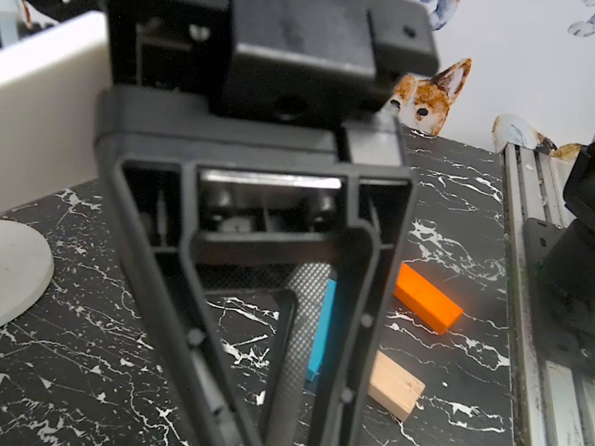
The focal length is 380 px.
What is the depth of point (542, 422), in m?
0.30
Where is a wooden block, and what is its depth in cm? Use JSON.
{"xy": [396, 388], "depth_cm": 28.5}
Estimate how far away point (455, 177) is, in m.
0.52
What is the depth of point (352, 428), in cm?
7.5
